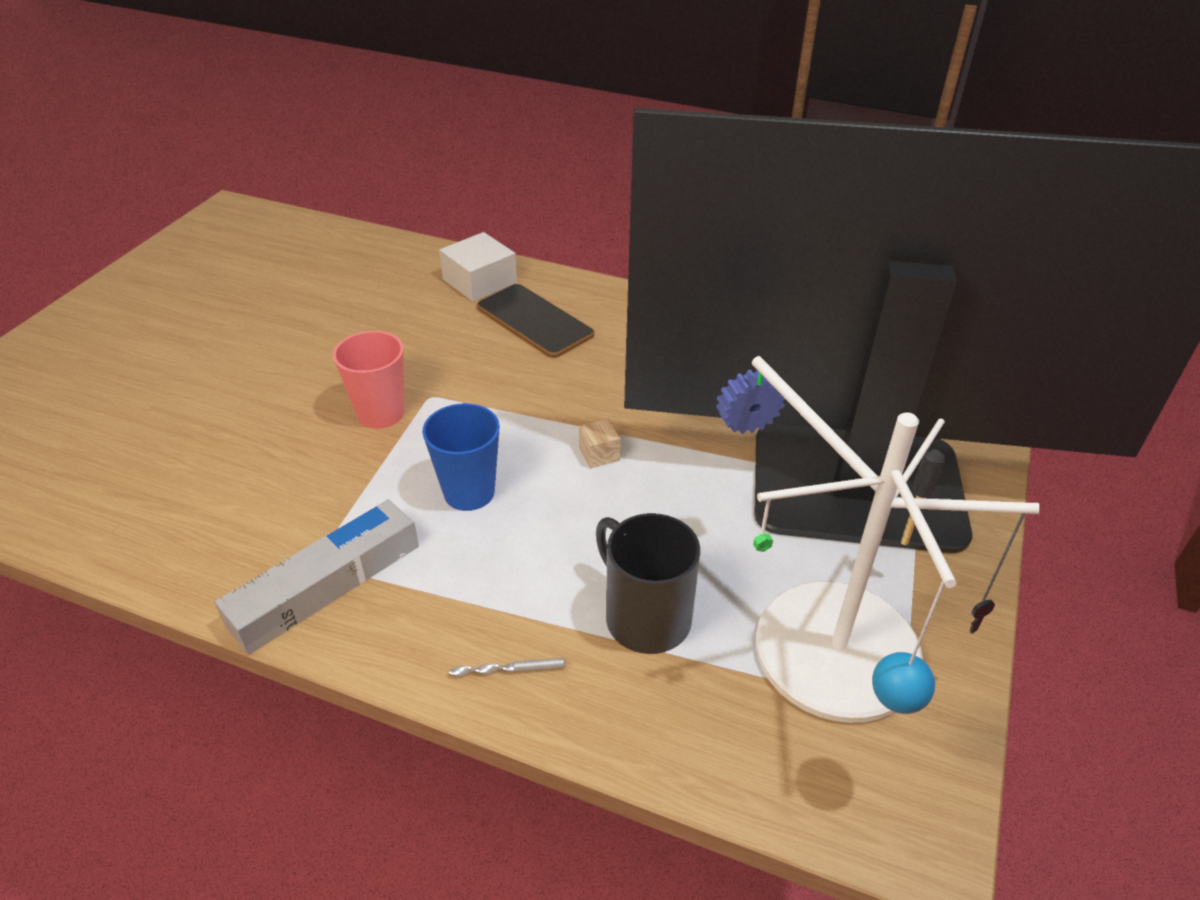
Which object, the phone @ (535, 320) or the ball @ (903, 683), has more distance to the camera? The phone, I'd say.
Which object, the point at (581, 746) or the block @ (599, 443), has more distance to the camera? The block @ (599, 443), I'd say.
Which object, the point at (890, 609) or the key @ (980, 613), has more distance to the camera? The point at (890, 609), I'd say.
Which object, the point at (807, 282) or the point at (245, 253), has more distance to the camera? The point at (245, 253), I'd say.
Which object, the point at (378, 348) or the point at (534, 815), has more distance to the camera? The point at (534, 815), I'd say.
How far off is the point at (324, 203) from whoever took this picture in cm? Looks like 318.3 cm.
